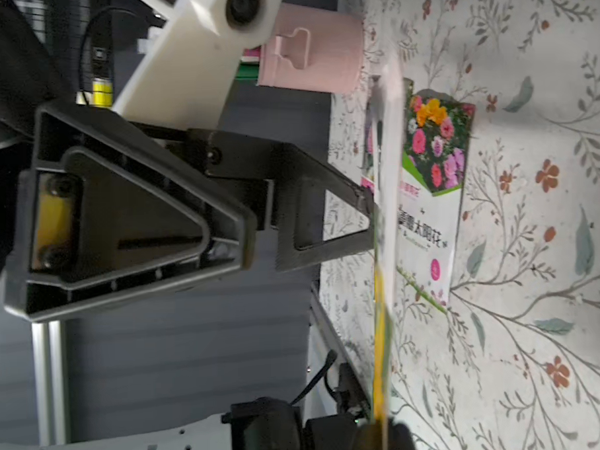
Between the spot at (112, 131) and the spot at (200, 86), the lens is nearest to the spot at (112, 131).
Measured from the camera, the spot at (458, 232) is 0.304 metres away.
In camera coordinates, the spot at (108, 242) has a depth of 0.151 metres.
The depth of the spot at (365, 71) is 0.503 metres.
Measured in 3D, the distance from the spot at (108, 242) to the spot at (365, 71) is 0.413 metres.
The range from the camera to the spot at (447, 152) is 0.314 metres.
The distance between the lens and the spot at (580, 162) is 0.192 metres.
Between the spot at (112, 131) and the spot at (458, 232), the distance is 0.234 metres.
